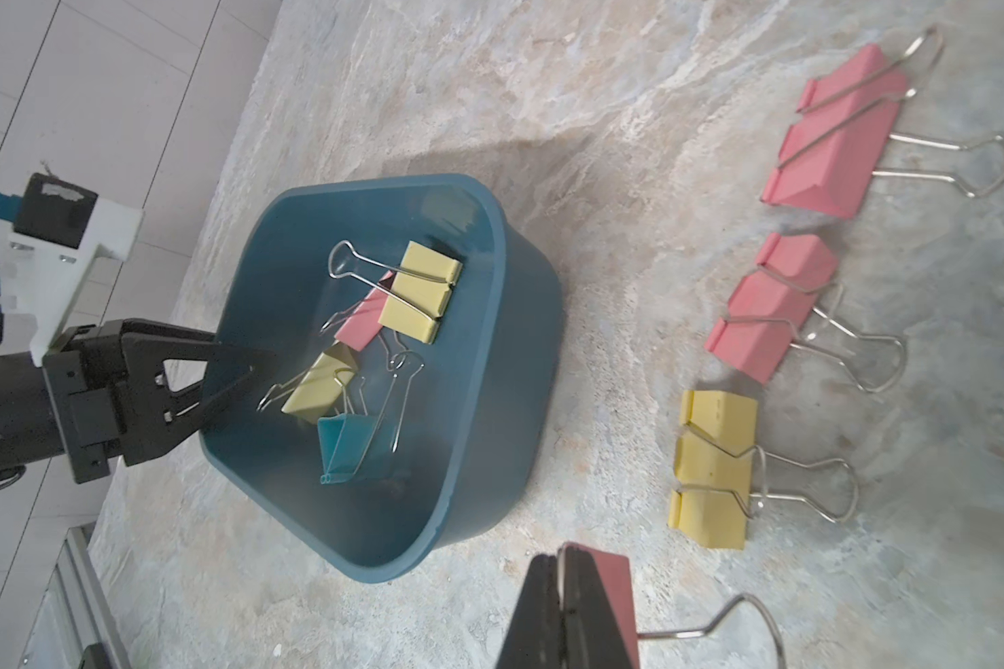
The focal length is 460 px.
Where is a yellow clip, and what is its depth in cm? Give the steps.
Pixel: (318, 390)
Opposite edges: (299, 417), (348, 348)
Apparent size = sqrt((348 - 299)^2 + (417 - 348)^2) = 85 px
Real size: about 5.6 cm
Depth = focal length * real size / apparent size = 460 * 5.6 / 85 = 30.3 cm
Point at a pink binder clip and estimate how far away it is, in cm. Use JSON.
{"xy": [776, 297], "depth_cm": 16.1}
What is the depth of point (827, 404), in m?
0.16
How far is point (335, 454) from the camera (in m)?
0.23
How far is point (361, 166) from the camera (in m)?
0.39
